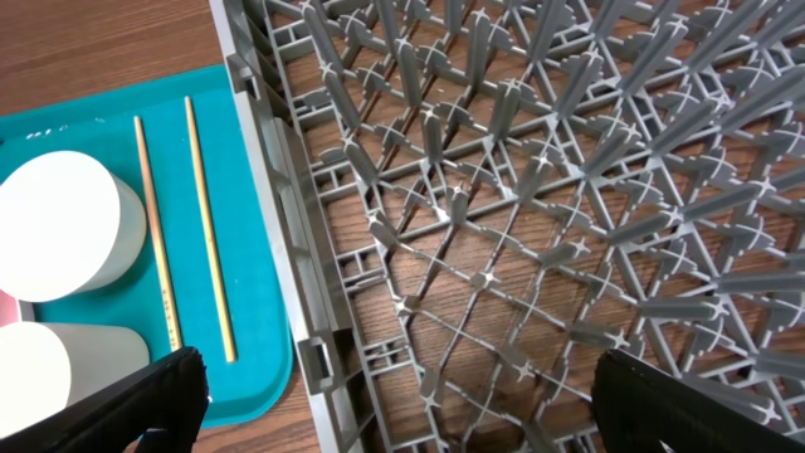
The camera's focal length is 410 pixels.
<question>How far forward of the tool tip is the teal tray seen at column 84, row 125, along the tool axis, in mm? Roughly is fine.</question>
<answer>319</answer>
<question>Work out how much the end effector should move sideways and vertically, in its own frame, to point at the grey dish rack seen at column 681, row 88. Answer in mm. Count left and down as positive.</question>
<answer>(-212, -38)</answer>
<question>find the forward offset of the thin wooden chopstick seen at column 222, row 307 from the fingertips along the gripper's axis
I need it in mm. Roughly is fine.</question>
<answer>200</answer>
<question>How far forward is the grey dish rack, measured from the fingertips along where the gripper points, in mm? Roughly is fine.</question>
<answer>251</answer>
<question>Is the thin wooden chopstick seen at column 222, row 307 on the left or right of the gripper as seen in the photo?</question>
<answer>left</answer>
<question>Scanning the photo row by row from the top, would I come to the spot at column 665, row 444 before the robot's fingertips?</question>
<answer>no</answer>
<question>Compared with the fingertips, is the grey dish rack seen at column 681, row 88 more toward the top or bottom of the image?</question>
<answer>top</answer>
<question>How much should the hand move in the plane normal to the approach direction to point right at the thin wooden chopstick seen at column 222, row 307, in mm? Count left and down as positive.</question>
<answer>(145, 128)</answer>
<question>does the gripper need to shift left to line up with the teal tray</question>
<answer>yes</answer>
